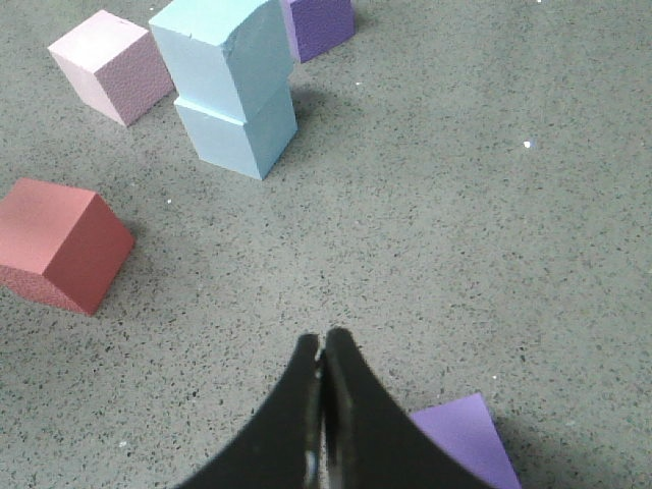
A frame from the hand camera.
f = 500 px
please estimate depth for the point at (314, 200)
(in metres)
around 0.376 m

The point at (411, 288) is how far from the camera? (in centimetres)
around 32.8 cm

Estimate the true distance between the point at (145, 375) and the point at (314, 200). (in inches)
around 6.5 in

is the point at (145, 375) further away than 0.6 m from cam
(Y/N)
N

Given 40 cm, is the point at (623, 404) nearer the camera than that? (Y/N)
Y

